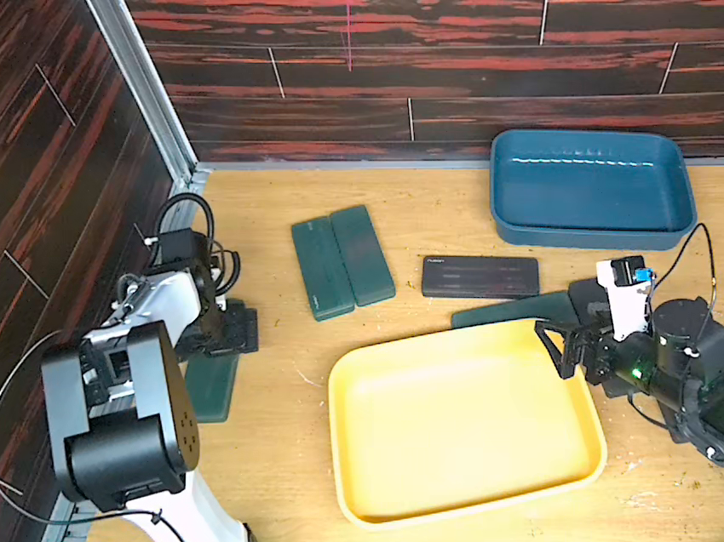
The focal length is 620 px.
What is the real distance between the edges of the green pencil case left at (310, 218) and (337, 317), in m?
0.199
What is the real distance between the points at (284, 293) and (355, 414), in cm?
25.4
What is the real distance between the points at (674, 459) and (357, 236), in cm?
61.1
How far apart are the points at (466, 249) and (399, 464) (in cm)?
38.2
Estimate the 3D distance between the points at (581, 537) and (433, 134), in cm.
72.7
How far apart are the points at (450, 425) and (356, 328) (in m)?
0.225
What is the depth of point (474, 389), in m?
0.917
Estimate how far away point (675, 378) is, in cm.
62.8
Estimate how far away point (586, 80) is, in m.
1.097
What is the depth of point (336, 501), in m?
0.771
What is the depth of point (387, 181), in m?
1.203
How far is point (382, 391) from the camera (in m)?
0.910
